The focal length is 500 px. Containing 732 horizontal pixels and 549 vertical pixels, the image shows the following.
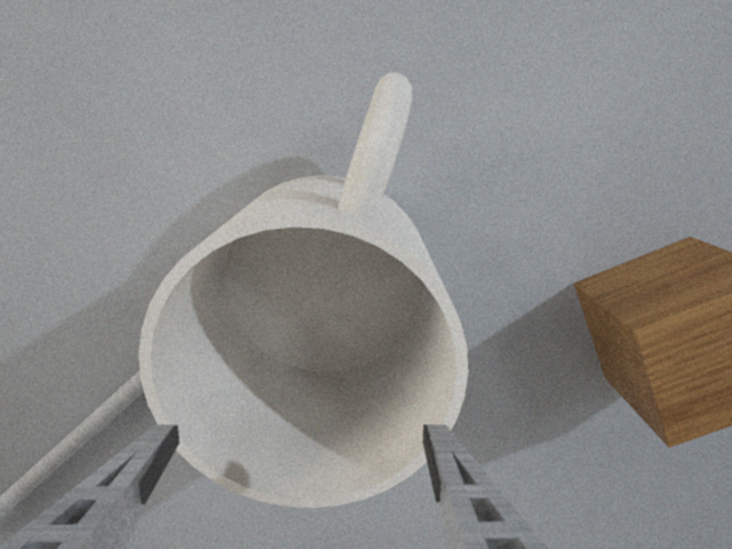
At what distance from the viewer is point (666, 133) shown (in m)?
0.183

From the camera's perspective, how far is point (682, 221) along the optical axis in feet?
0.633

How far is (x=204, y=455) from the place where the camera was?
0.451ft

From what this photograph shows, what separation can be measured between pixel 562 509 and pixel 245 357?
0.167 meters

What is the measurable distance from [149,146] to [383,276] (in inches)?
3.93

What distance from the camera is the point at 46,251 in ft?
0.639

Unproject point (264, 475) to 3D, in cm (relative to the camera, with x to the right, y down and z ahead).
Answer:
(-3.0, 5.9, 14.5)

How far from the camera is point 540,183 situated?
0.188 meters

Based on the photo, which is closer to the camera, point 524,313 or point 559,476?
point 524,313

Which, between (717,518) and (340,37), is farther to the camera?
(717,518)

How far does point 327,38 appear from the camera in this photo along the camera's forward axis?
0.172 metres

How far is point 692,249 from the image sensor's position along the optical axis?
0.606ft

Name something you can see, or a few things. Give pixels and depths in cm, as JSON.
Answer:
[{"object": "mug", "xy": [310, 335], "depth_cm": 20.2}, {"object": "block", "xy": [667, 336], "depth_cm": 15.6}, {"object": "pen", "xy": [71, 443], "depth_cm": 21.3}]

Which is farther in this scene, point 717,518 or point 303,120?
point 717,518

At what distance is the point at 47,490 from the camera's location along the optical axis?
230mm

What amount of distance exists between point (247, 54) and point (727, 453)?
26.6 cm

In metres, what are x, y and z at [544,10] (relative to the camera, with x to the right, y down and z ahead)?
(0.061, -0.090, 0.170)

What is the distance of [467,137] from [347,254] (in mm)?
62
